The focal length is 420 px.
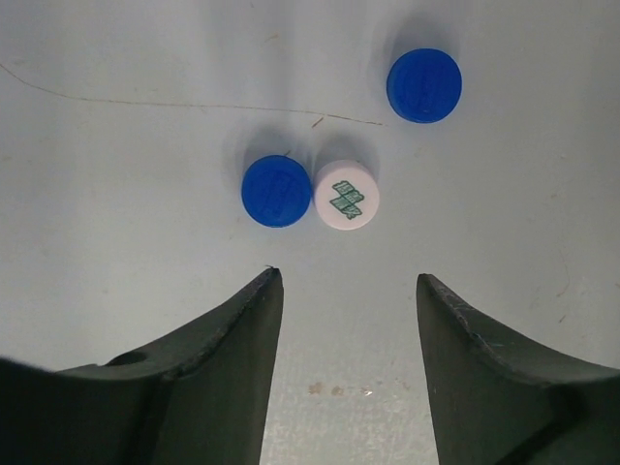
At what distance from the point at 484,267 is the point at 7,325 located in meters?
0.232

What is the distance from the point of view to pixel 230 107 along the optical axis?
0.178m

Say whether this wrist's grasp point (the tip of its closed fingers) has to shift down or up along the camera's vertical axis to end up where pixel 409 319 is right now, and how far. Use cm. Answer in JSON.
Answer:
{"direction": "down", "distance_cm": 2.8}

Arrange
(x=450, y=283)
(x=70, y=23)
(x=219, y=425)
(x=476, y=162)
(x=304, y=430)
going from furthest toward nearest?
1. (x=304, y=430)
2. (x=450, y=283)
3. (x=476, y=162)
4. (x=70, y=23)
5. (x=219, y=425)

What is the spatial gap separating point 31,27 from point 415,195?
16.7 cm

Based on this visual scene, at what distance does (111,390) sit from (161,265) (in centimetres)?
15.6

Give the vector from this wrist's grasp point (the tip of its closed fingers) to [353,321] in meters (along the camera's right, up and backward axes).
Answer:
(0.010, -0.028, -0.067)

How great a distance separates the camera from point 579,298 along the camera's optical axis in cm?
22.0

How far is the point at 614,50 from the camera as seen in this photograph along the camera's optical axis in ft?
0.579

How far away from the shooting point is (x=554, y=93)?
0.182m

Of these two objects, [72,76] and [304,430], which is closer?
[72,76]

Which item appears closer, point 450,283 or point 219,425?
point 219,425

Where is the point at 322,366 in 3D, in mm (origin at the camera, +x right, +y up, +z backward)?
(7, -72, -225)

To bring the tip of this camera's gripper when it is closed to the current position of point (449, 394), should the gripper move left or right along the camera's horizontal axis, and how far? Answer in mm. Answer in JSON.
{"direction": "right", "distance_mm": 19}

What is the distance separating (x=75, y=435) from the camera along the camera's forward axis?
1.96 inches

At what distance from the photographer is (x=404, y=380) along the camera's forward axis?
0.759ft

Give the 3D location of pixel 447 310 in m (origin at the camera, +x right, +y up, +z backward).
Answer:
(0.035, -0.020, -0.102)

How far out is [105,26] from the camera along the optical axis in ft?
0.544

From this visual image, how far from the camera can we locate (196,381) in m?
0.075

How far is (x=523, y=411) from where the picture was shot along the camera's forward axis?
0.051 meters

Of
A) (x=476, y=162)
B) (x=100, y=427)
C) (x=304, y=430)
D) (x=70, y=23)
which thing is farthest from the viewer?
(x=304, y=430)

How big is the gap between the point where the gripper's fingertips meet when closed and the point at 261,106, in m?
0.084

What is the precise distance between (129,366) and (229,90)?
131 mm

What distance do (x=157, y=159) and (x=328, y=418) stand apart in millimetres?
166

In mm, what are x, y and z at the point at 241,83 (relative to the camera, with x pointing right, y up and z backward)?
(-28, 61, -175)

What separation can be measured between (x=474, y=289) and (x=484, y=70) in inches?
4.30

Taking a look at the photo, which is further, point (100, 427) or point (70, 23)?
point (70, 23)
